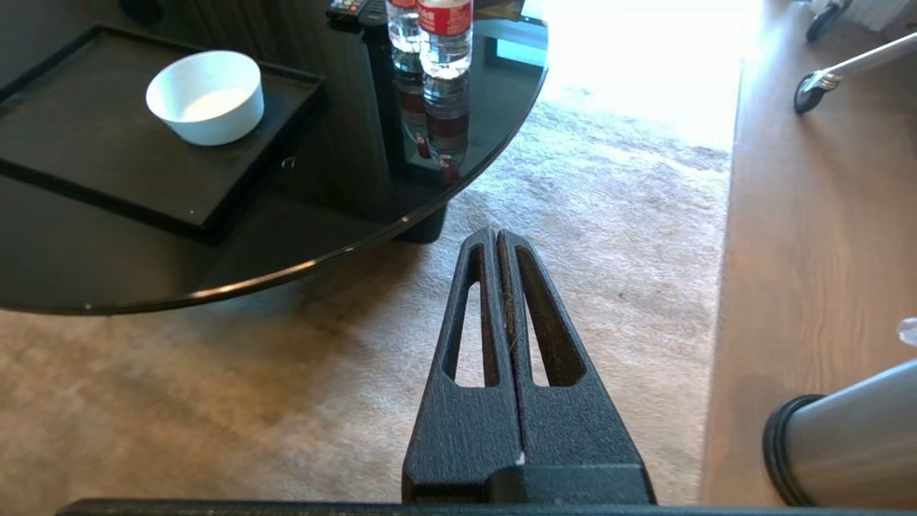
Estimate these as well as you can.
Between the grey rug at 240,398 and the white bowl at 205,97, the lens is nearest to the white bowl.
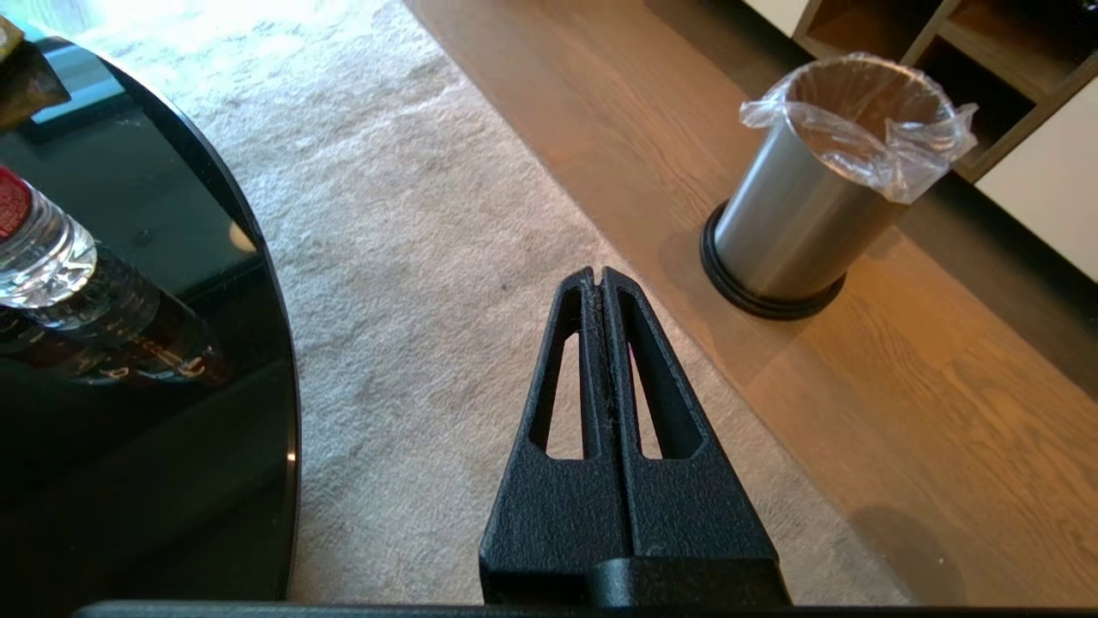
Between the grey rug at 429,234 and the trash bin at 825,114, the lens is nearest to the trash bin.
